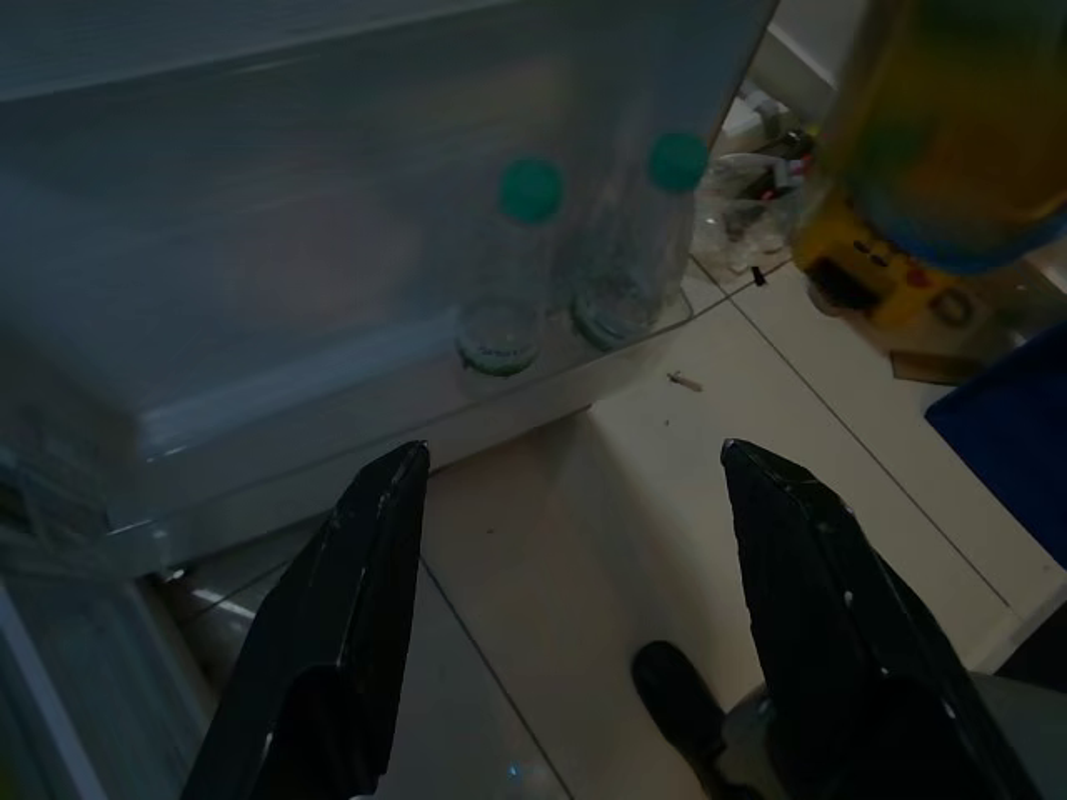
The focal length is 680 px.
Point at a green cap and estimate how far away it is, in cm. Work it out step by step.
Location: (530, 184)
Opposite edges: (530, 159), (530, 222)
Apparent span = 222 − 159 = 63 px
Real span ≈ 2.8 cm
Depth = focal length × real span ÷ apparent span = 680 × 2.8 ÷ 63 = 30.2 cm
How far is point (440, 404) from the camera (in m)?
0.448
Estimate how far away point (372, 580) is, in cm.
7.7
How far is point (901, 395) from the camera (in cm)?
88.7
